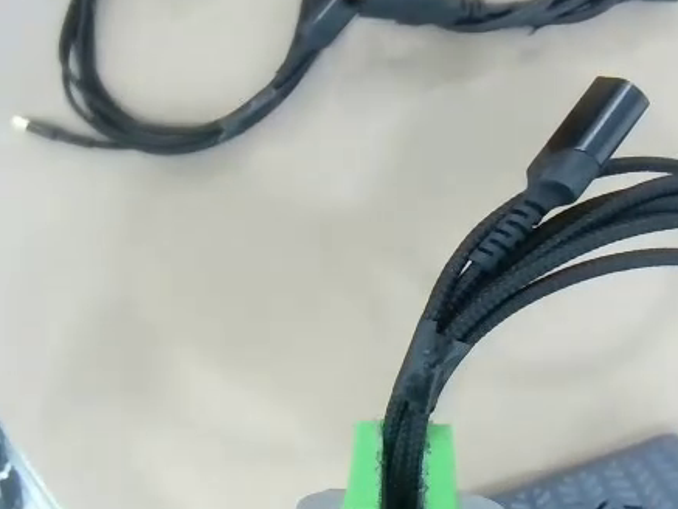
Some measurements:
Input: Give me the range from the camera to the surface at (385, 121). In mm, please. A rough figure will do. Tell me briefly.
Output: About 291 mm.
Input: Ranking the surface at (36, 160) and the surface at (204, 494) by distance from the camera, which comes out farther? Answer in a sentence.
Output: That's the surface at (204, 494).
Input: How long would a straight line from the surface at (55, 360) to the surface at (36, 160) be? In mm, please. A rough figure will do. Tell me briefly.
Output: Close to 135 mm.
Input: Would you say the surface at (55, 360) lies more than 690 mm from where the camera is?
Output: No.
